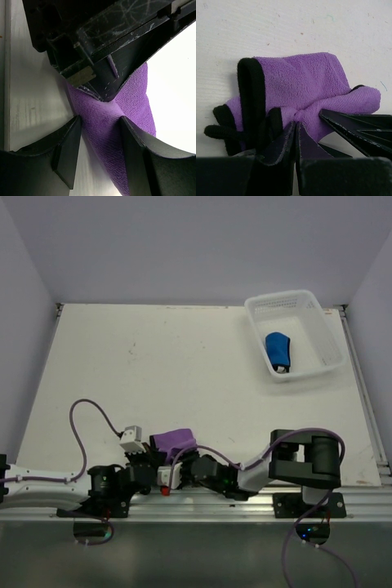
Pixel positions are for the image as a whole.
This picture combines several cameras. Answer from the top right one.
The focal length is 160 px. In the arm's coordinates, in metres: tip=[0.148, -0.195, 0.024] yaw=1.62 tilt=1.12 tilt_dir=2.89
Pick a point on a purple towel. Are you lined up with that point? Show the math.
Purple towel: pixel (303, 85)
Going straight down, the gripper lands at: (286, 126)
Offset right in the picture ≈ 0.005 m
Offset up in the picture ≈ 0.038 m
Picture right, in the arm's axes = (cos(yaw), sin(yaw)) = (cos(1.62), sin(1.62)) = (-0.049, 0.999)
Picture up, in the arm's axes = (-sin(yaw), cos(yaw)) = (-0.999, -0.049)
Move = offset right · picture right + offset up · picture up = 0.005 · (-0.049, 0.999) + 0.038 · (-0.999, -0.049) = (-0.038, 0.003) m
New position = tip + move = (0.148, -0.195) + (-0.038, 0.003) = (0.110, -0.192) m
Distance to move = √((-0.038)² + 0.003²) = 0.038 m
Lined up (within 0.02 m)? 0.038 ≥ 0.02, so no
